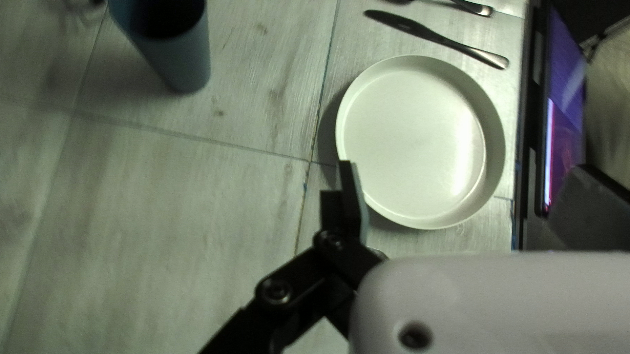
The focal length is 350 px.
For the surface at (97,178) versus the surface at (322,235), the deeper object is the surface at (97,178).
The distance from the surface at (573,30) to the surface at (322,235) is 0.735 m.
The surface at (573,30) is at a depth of 0.618 m.
